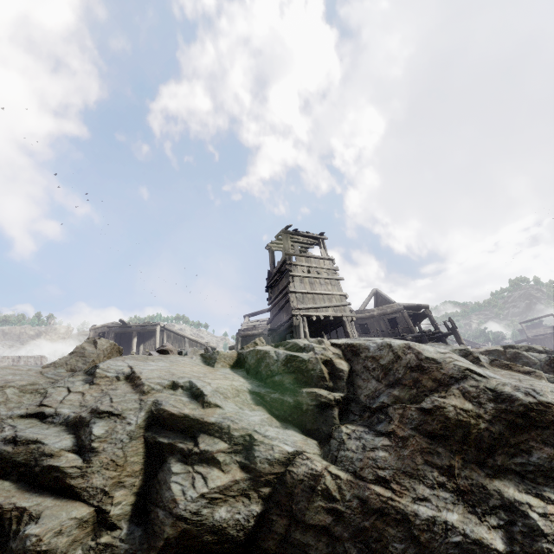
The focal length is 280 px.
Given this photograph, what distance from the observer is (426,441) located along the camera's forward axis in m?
4.00

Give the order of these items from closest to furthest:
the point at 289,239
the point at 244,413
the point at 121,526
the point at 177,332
the point at 121,526
the point at 244,413
the point at 289,239
the point at 177,332

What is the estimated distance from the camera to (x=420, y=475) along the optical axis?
12.2 ft

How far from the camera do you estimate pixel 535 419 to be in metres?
3.84

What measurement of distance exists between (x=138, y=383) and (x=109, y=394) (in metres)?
0.45

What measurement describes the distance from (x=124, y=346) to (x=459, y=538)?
33.4 metres

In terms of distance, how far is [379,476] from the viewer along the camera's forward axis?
3775mm

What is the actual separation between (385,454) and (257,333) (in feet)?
68.3

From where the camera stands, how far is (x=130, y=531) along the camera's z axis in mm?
3551

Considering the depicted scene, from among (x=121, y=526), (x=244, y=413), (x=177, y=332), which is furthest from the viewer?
(x=177, y=332)

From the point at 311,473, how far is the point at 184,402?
2.24m

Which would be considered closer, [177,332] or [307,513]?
[307,513]

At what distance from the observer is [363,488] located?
148 inches

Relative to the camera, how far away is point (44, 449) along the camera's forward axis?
3725mm

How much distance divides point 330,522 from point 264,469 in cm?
106

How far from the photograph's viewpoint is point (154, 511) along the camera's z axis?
3.65m

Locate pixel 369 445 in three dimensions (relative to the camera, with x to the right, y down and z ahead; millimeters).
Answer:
(1388, 2536, 4172)

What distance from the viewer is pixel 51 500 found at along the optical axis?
3.49 meters

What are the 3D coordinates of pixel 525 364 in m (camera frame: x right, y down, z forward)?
(8.69, 3.08, 9.71)

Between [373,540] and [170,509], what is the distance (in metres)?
2.58

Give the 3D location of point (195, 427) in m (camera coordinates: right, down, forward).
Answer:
(-1.26, 2.30, 4.25)

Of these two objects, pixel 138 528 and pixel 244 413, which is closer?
pixel 138 528

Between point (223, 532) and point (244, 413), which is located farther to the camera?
point (244, 413)
